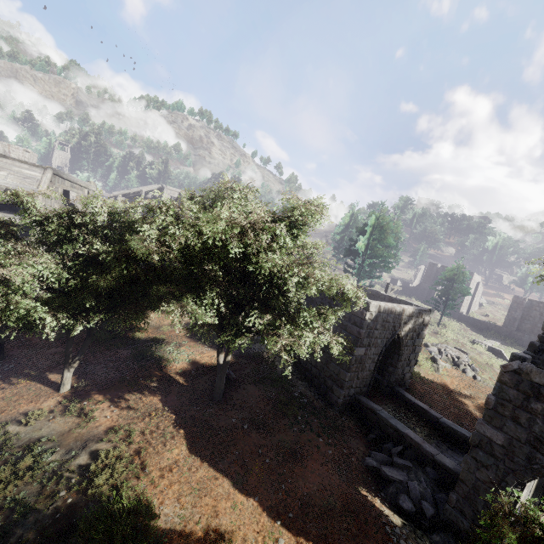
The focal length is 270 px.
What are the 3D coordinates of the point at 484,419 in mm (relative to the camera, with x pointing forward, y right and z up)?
(8102, 6317, -4393)

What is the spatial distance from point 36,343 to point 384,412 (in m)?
17.6

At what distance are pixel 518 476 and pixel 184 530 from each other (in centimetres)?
877

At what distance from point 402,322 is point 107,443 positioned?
13.0m

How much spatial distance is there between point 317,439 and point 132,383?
7.68 meters

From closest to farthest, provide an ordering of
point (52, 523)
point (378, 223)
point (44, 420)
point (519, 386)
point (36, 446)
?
1. point (52, 523)
2. point (519, 386)
3. point (36, 446)
4. point (44, 420)
5. point (378, 223)

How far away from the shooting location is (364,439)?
37.1ft

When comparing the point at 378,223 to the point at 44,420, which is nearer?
the point at 44,420

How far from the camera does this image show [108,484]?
23.3 ft

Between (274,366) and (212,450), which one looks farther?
(274,366)

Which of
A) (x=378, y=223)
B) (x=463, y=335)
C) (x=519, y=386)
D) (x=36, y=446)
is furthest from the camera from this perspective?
(x=463, y=335)

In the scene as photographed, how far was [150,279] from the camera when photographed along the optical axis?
379 inches

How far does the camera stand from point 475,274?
38062 mm

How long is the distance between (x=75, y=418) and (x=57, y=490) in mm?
2681

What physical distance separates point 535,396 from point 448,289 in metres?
26.1

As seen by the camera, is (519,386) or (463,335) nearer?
(519,386)

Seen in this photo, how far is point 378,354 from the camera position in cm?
1317

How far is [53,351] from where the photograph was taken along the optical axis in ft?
44.9

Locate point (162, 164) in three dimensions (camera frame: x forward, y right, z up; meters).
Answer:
(74.81, -30.04, 29.57)

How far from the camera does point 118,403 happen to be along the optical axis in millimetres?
10094

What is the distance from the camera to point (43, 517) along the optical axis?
640 cm

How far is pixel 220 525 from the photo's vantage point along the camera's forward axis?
262 inches

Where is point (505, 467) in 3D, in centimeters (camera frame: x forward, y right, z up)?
(759, 651, -544)
